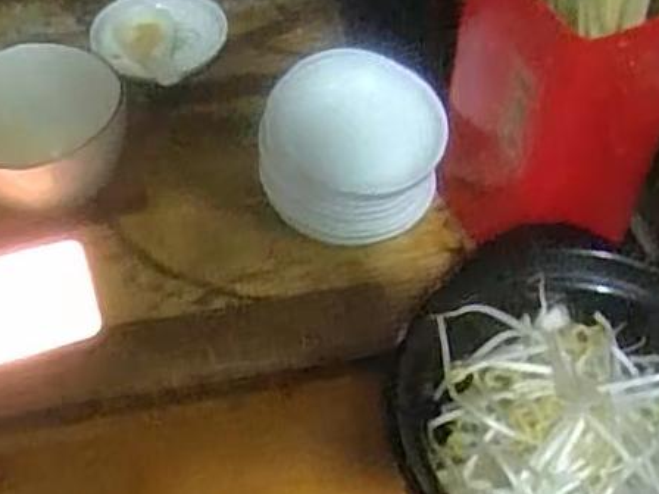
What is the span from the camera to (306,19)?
66.5 cm

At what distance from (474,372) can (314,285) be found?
12.0cm

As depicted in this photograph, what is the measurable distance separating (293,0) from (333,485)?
0.376m

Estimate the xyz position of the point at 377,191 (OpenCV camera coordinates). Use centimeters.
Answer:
(2.5, -2.8, 47.5)

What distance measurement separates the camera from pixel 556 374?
422 mm

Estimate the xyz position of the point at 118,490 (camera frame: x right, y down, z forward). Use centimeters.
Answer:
(-10.2, 11.7, 44.1)

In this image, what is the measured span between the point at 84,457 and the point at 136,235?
0.137m

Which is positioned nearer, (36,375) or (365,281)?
(36,375)

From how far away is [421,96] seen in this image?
50.5 cm

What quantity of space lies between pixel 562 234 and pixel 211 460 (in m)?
0.201

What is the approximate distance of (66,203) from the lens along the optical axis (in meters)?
0.529

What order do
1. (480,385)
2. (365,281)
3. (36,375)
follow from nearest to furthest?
(480,385) < (36,375) < (365,281)

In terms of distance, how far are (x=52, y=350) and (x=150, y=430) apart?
2.56 inches

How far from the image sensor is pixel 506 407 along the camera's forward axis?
0.413 meters

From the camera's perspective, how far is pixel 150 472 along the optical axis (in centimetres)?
44.8

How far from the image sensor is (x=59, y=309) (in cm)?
47.8

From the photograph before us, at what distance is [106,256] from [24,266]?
0.153 feet

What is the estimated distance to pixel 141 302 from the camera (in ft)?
1.636

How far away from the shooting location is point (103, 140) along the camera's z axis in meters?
0.512

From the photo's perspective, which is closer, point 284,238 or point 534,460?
point 534,460

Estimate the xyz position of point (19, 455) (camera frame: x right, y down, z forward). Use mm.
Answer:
(-154, 104, 453)

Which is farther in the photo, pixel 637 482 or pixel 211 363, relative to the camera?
pixel 211 363

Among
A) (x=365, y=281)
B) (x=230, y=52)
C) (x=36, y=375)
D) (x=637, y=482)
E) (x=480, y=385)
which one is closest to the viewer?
(x=637, y=482)
